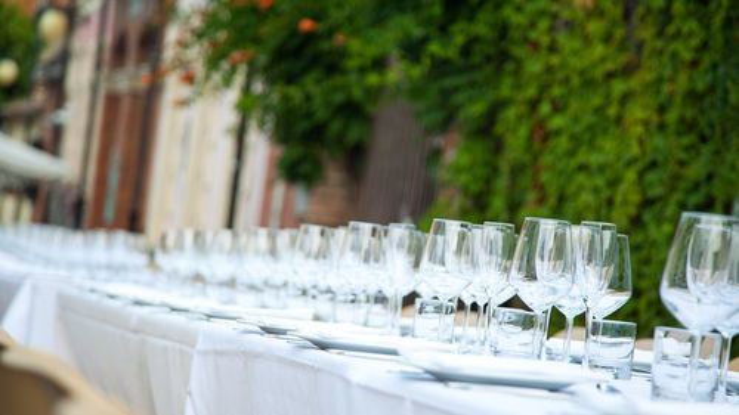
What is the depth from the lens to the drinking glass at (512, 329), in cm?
555.0
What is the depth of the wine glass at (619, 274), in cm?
540.8
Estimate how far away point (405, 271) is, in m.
6.497
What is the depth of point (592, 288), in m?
5.343
